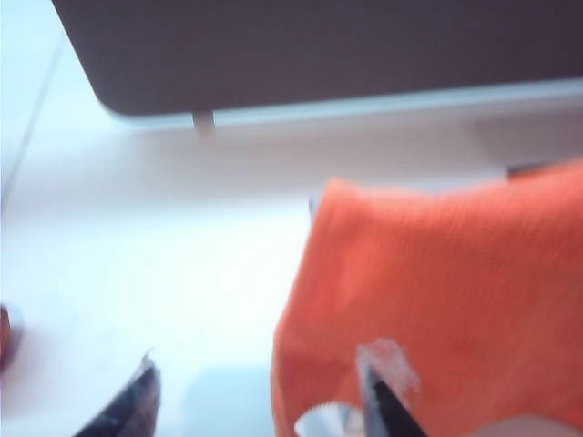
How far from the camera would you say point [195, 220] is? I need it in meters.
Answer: 0.408
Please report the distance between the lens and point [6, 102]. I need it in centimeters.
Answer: 52.2
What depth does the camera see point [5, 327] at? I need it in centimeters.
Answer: 30.7
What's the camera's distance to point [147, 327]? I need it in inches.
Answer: 13.4
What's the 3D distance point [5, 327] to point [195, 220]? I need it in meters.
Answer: 0.173
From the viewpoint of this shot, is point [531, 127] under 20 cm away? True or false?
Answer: False
